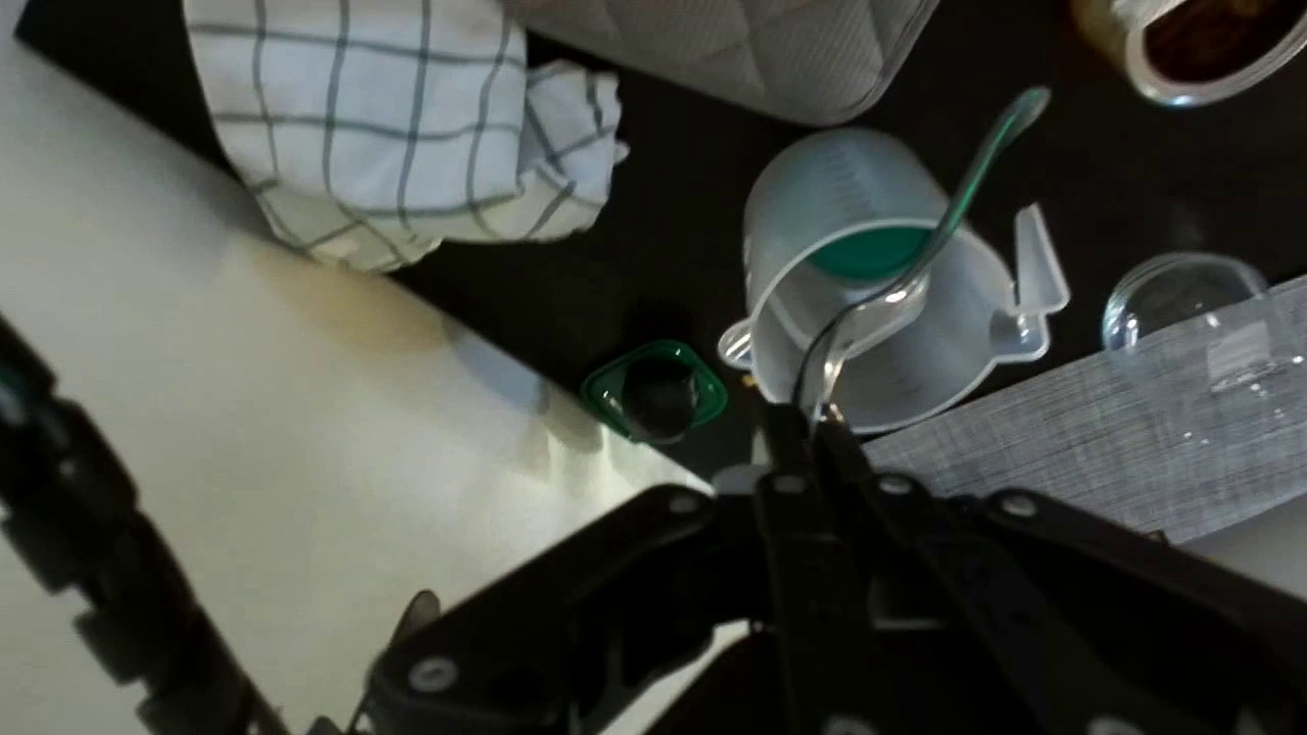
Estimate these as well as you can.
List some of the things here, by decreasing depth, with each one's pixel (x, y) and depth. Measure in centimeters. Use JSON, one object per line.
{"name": "gray woven placemat", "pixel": [1073, 433], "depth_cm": 59.9}
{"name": "green plastic container", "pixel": [601, 391], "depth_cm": 53.4}
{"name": "clear glass cup", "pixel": [1203, 337], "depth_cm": 52.6}
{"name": "white checkered cloth", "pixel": [368, 135], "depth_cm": 34.5}

